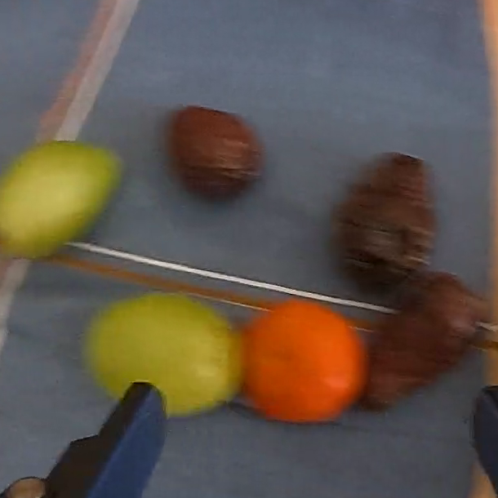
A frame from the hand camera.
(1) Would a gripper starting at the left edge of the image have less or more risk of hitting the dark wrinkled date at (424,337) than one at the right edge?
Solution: Less.
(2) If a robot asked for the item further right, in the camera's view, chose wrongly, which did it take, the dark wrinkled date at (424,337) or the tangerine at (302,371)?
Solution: The tangerine.
